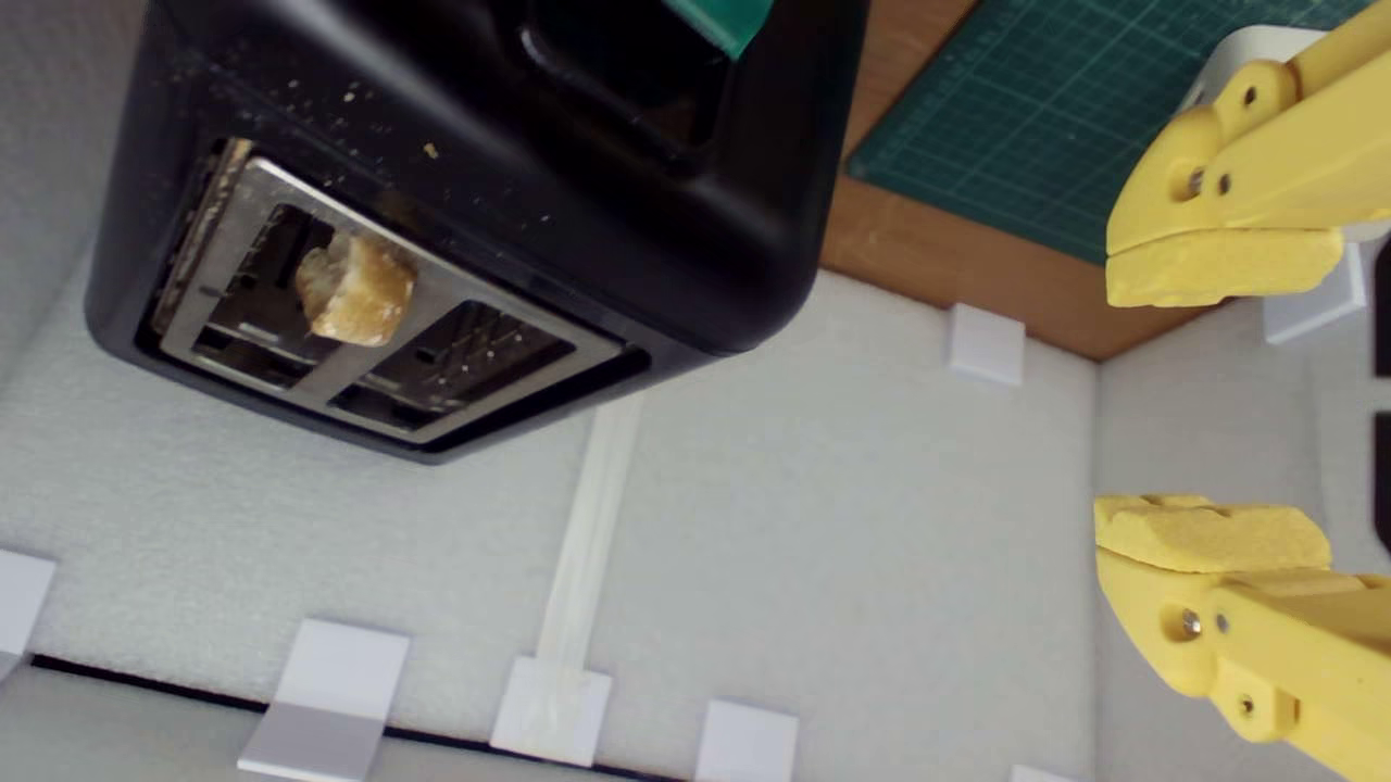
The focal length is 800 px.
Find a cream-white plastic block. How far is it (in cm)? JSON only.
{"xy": [316, 736], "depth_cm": 51.2}
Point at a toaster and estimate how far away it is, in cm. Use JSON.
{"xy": [577, 164], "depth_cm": 25.1}
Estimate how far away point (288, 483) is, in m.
0.57
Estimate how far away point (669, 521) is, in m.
0.65
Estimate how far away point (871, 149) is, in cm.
61.0
